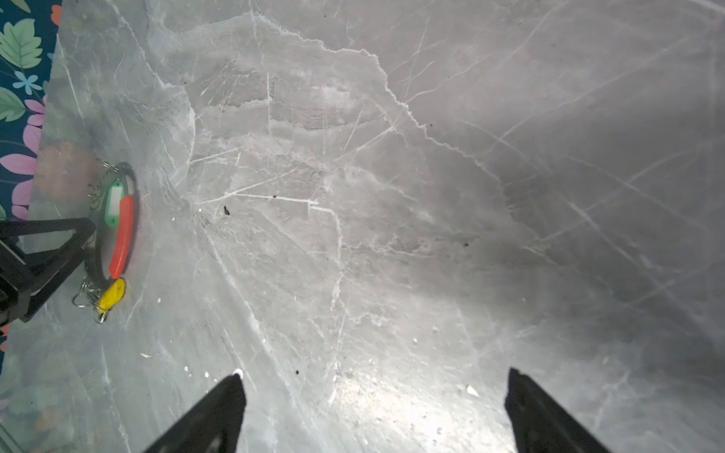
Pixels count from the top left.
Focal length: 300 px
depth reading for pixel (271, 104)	24.3 centimeters
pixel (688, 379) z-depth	11.7 centimeters
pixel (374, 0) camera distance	20.4 centimeters
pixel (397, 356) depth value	17.6 centimeters
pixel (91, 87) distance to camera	40.5 centimeters
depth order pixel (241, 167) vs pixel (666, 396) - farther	pixel (241, 167)
